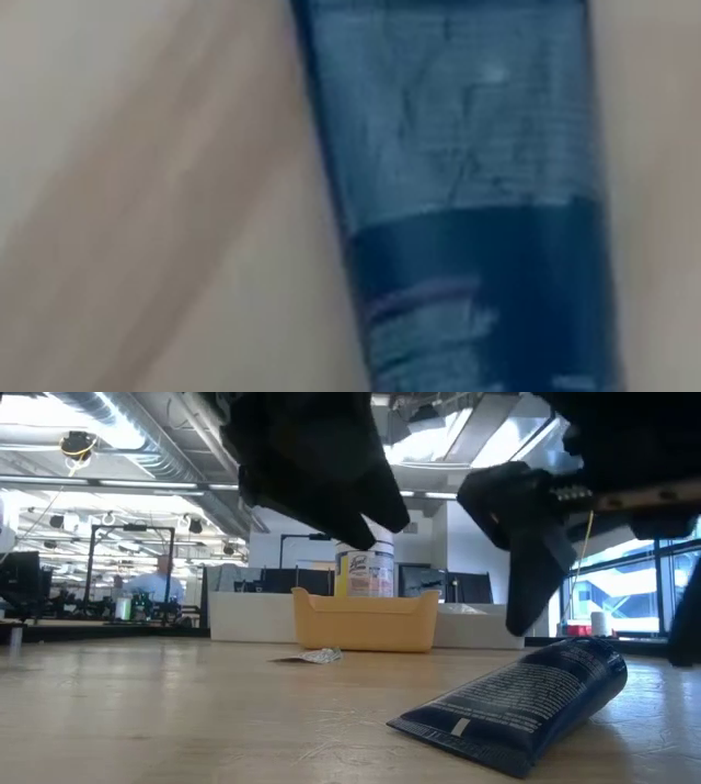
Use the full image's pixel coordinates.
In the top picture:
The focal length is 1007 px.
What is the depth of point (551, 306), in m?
0.127
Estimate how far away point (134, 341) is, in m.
0.135
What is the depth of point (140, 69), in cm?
14.3
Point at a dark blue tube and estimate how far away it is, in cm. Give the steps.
Location: (461, 217)
Edges: (350, 282), (606, 256)
Size in the image = √((606 - 350)² + (282 - 256)²) = 257 px
Actual size ≈ 3.4 cm
Depth = focal length × actual size / size in the image = 1007 × 3.4 / 257 = 13.3 cm
